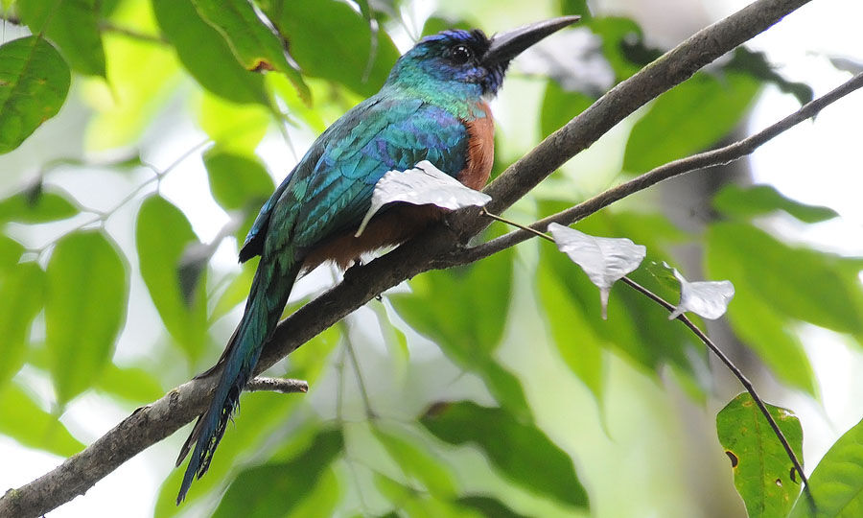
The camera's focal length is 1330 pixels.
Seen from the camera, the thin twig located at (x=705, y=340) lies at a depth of 19.9 inches.
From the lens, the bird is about 24.6 inches away.
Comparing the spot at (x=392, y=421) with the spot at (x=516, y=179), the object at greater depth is the spot at (x=392, y=421).
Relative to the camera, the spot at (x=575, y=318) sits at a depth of 27.3 inches.
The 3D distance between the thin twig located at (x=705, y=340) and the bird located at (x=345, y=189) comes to 7.8 inches.
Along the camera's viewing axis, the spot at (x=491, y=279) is 26.9 inches out.
